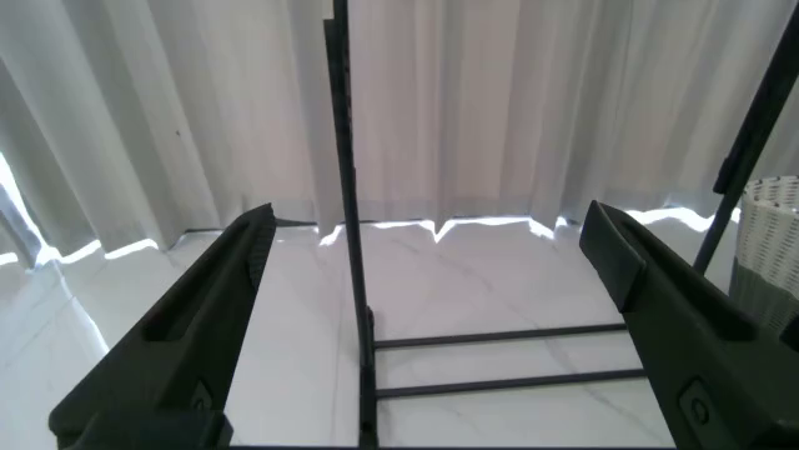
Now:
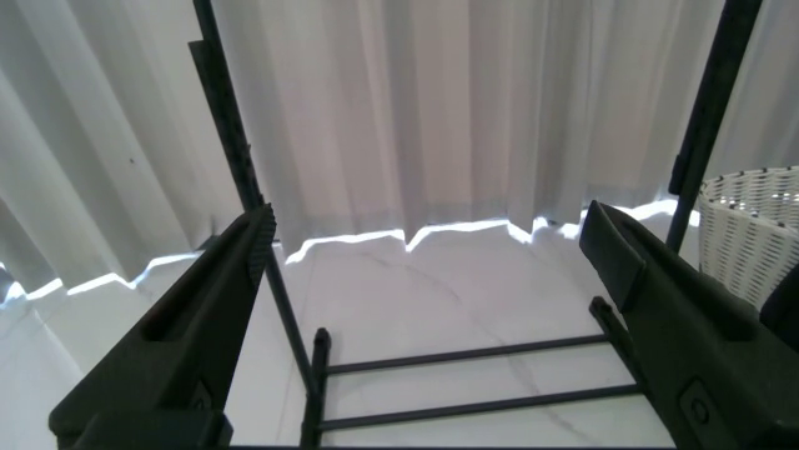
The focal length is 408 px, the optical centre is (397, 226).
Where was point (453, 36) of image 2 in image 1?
[502, 39]
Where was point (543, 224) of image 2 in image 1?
[562, 223]
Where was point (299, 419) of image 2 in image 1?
[353, 389]
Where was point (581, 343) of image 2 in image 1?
[612, 329]
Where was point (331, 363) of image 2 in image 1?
[377, 338]
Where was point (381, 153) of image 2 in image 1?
[421, 144]
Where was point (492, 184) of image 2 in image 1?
[520, 181]
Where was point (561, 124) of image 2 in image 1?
[590, 129]
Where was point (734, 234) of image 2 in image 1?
[776, 229]
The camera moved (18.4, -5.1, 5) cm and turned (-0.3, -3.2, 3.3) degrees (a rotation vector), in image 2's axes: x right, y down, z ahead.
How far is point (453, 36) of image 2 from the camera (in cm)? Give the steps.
In image 1: (502, 39)
Lens distortion: small
With the camera's turn undone = (502, 39) rotated by (0.3, 3.2, -3.3) degrees = (516, 27)
Shift in x = 516 − 453 = 63 px
Pixels from centre = 516 − 397 = 119 px
Depth = (focal length × move right − pixels from centre × move ahead) / shift = (408 × 18.4 − 119 × 5) / 63 = (7507.2 − 595) / 63 = 6912.2 / 63 = 109.7 cm
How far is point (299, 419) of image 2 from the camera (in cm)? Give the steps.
In image 1: (353, 389)
Lens distortion: small
With the camera's turn undone = (353, 389) rotated by (0.3, 3.2, -3.3) degrees = (385, 388)
Shift in x = 385 − 299 = 86 px
Pixels from centre = 385 − 397 = -12 px
Depth = (focal length × move right − pixels from centre × move ahead) / shift = (408 × 18.4 − (-12) × 5) / 86 = (7507.2 − (-60)) / 86 = 7567.2 / 86 = 88.0 cm
